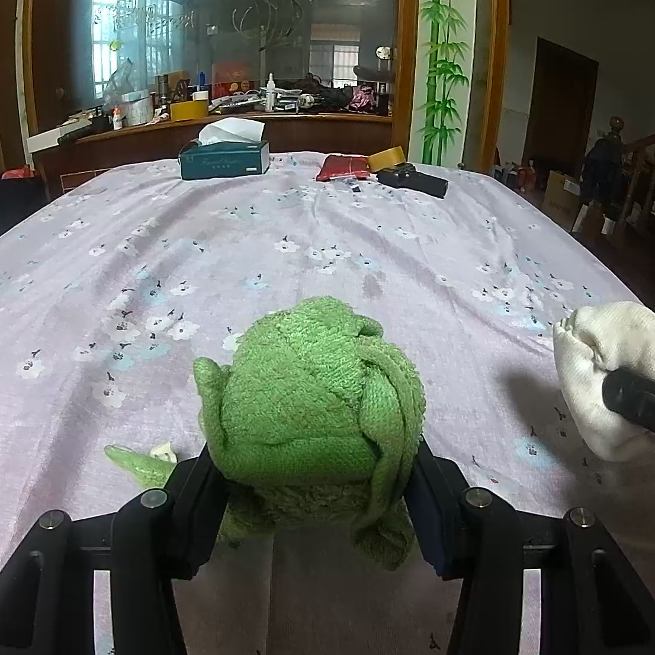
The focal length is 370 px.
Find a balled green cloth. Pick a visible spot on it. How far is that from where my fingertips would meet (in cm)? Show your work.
Where the fingertips would meet: pixel (316, 428), depth: about 13.1 cm
Balled green cloth: pixel (313, 395), depth: about 9.2 cm
Ahead = object depth - fingertip depth = 9.2 - 13.1 = -3.9 cm
Right of the fingertips: about -0.1 cm
Down from the fingertips: about -1.9 cm
Total distance = sqrt(ahead^2 + right^2 + down^2) = sqrt((-3.9)^2 + (-0.1)^2 + (-1.9)^2) = 4.3 cm
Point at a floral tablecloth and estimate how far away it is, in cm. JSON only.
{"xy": [141, 270], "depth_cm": 27.7}
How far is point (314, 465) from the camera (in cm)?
8.5
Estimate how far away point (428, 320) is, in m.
0.251
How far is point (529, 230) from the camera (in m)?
0.428
